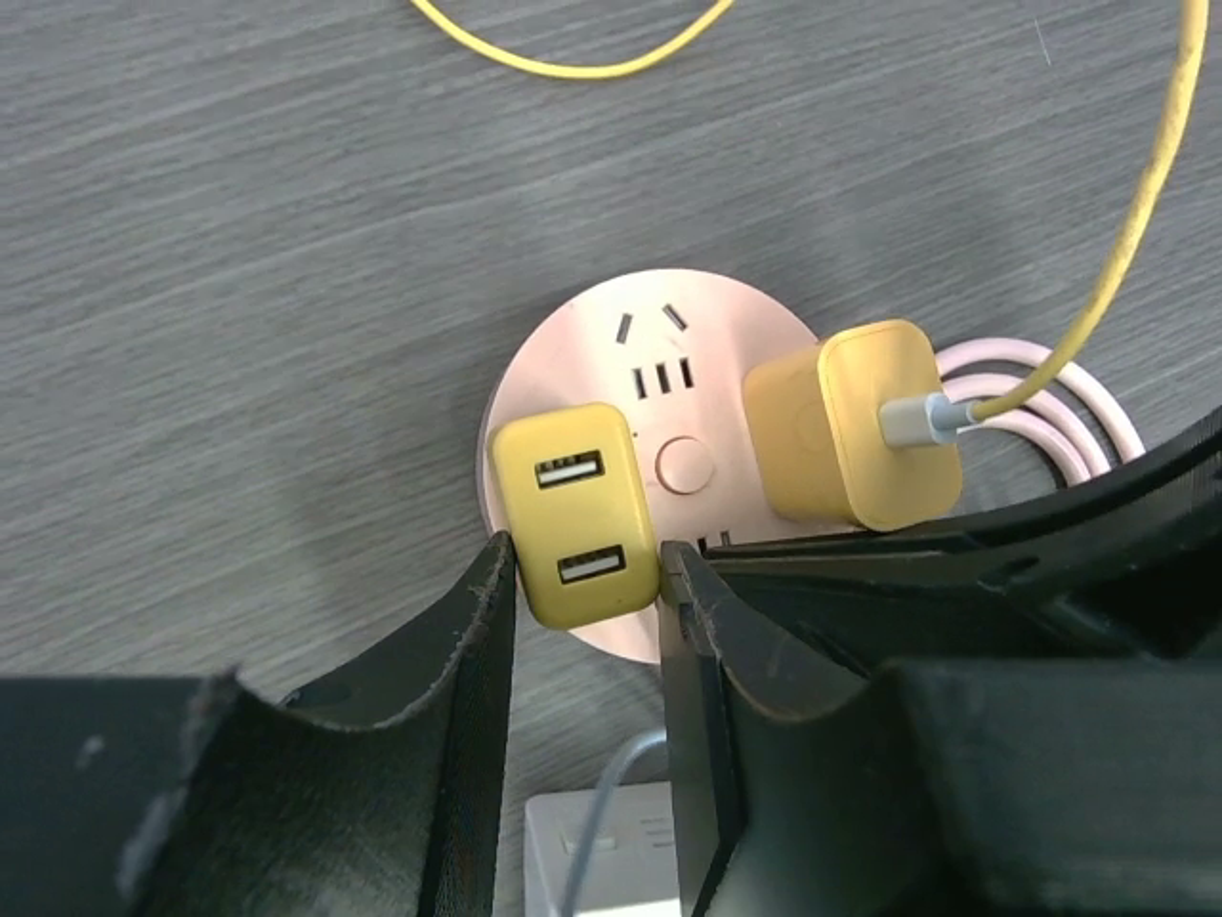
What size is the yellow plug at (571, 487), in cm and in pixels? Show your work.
Physical size: about 3.9 cm
Opposite edges: (553, 411), (602, 619)
Size in the image = sqrt((602 - 553)^2 + (619 - 411)^2) = 214 px
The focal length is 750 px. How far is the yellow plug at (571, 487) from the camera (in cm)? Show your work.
Depth = focal length * physical size / size in the image = 750 * 3.9 / 214 = 13.7 cm
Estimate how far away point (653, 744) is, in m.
0.214
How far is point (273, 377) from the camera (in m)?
0.194
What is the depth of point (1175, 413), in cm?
25.4
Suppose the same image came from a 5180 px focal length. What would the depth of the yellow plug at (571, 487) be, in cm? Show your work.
Depth = focal length * physical size / size in the image = 5180 * 3.9 / 214 = 94.4 cm
